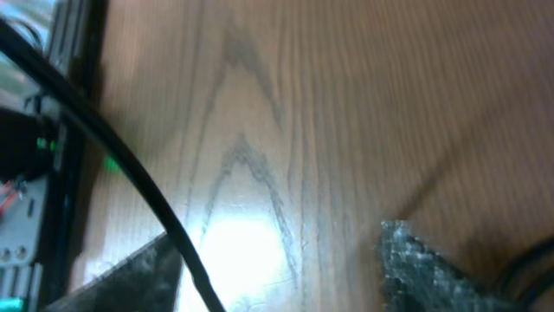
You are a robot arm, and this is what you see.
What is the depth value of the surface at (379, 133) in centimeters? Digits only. 17.3
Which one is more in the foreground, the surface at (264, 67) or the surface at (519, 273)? surface at (519, 273)
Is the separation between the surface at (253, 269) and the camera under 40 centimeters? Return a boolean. true
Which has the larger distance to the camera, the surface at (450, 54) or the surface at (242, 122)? surface at (242, 122)
